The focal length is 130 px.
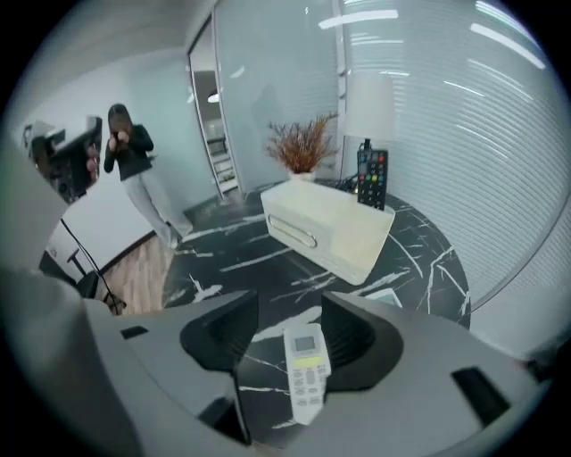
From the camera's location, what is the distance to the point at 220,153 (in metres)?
1.951

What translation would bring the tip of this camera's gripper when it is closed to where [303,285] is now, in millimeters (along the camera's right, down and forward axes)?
(35, 52, 127)

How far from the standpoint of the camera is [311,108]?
512 millimetres

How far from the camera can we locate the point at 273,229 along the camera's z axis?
31.2 centimetres

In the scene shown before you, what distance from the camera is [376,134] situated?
255mm

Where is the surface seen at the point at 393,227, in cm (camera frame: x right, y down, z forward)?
(29.7, -0.1, 32.4)

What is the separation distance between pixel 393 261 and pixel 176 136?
2.353 m

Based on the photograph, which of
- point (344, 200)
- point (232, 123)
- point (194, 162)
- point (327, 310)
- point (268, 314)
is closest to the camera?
point (327, 310)

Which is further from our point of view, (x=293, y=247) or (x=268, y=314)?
(x=293, y=247)

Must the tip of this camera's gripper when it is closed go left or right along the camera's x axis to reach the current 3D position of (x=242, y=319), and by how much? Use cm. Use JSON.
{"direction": "left", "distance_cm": 2.2}

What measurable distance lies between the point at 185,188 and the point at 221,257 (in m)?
2.012

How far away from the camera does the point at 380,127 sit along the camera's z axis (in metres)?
0.243

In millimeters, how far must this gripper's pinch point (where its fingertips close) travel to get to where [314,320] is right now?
130

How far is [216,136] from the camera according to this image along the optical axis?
171.3cm

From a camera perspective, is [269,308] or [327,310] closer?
[327,310]

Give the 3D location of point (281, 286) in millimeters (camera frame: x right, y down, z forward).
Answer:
(-12, 108, 234)

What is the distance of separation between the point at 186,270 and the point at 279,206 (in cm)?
26.6

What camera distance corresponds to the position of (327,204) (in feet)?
0.852

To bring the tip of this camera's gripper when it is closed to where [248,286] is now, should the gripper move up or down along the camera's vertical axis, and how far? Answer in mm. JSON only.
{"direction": "down", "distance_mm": 58}

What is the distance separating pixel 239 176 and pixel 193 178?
989 millimetres

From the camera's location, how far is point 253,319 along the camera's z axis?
86mm

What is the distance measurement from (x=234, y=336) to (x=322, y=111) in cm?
75.5

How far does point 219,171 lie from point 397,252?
101.17 inches

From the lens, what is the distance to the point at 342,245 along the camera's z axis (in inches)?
8.74

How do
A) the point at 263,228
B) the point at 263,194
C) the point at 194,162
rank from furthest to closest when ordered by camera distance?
the point at 194,162 > the point at 263,228 > the point at 263,194

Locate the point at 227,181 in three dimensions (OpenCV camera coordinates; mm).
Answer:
(-1137, -852, 2316)
